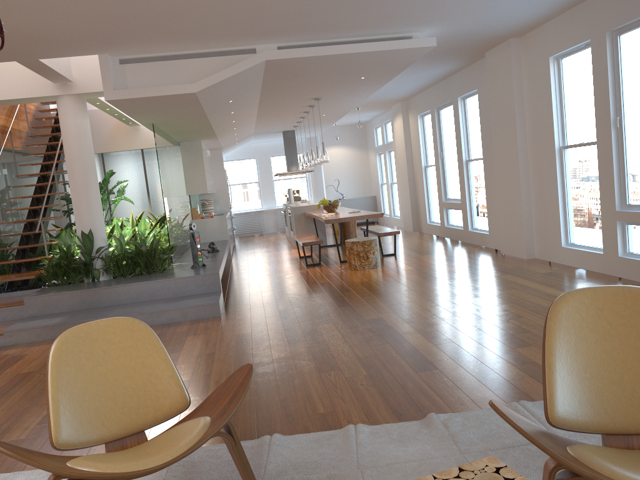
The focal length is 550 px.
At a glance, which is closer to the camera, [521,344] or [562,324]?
[562,324]

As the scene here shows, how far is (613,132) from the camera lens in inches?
208

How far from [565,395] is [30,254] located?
711 cm

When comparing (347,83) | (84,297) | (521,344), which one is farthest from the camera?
(347,83)

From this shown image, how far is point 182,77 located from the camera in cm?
563

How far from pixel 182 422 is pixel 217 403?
8.1 inches

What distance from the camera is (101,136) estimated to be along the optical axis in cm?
1058

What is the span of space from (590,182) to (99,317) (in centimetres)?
522

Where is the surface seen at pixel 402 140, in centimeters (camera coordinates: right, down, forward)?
(172, -207, 1161)

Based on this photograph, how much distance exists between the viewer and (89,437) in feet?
7.25

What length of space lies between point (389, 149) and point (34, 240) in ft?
26.9

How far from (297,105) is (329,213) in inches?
72.2

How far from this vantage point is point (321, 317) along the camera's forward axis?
515 cm

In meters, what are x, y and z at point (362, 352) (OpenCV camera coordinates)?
(0.30, 0.81, 3.97)

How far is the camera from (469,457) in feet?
7.72

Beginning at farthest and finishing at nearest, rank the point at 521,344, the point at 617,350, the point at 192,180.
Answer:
the point at 192,180 → the point at 521,344 → the point at 617,350

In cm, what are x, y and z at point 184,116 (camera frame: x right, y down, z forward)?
(-173, -157, 707)

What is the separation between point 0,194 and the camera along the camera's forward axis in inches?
319

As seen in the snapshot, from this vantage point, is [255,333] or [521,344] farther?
[255,333]

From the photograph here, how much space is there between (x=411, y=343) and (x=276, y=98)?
200 inches

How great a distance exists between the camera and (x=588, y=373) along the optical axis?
194 centimetres

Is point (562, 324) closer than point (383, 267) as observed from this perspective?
Yes

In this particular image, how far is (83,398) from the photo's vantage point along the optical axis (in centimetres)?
227
